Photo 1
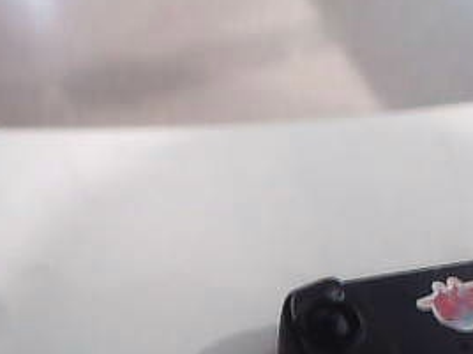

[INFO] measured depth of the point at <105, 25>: 6.7 feet
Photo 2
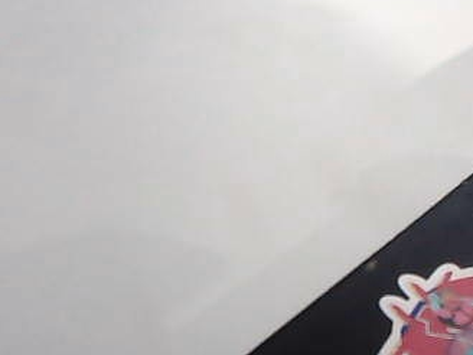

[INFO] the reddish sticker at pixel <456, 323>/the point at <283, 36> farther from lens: the point at <283, 36>
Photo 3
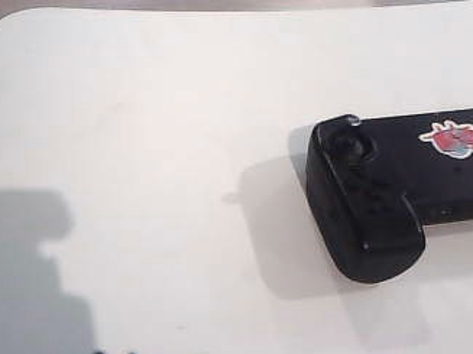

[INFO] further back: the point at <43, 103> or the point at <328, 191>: the point at <43, 103>
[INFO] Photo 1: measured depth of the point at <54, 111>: 5.8 feet
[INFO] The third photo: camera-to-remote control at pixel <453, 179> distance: 1.4 feet
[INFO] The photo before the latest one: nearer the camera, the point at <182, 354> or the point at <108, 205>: the point at <182, 354>
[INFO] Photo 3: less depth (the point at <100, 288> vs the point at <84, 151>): the point at <100, 288>
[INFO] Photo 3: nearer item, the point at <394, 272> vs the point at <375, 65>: the point at <394, 272>
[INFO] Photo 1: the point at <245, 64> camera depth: 6.4 feet
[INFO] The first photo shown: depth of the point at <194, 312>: 1.4 feet
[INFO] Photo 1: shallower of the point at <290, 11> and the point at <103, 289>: the point at <103, 289>
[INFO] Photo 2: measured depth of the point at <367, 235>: 0.7 feet
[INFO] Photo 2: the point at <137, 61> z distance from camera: 0.8 feet
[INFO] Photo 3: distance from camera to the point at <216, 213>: 1.4 feet
